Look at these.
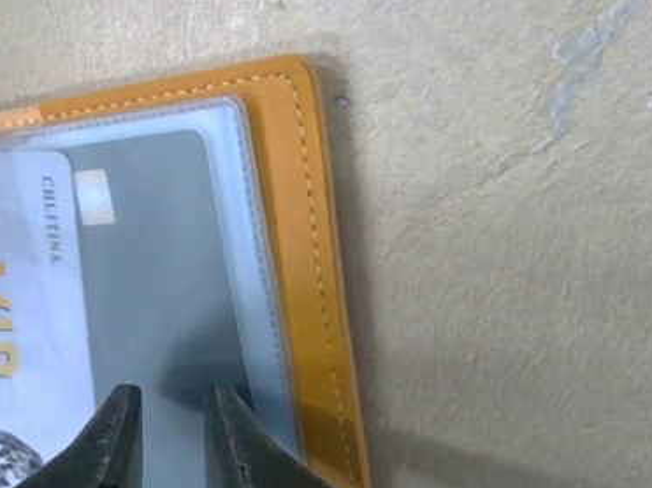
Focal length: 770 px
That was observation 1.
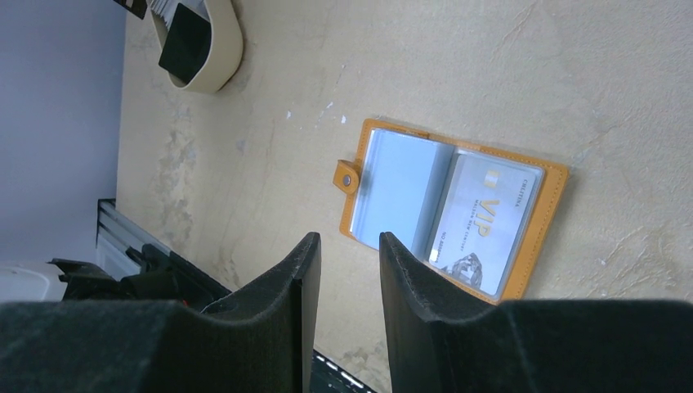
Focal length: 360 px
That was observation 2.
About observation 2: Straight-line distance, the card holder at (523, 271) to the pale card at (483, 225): 0.038 m.
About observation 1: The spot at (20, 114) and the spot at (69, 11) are 0.024 m apart.
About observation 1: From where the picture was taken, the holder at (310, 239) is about 0.136 m away.
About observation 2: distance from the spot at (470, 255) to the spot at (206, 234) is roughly 0.351 m
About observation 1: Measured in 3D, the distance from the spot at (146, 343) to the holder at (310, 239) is 0.041 m.
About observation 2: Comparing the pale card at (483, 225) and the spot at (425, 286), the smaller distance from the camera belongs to the spot at (425, 286).
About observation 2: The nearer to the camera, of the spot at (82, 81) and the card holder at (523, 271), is the card holder at (523, 271).
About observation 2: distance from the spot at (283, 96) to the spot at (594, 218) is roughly 0.292 m
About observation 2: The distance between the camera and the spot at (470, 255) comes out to 0.248 m.
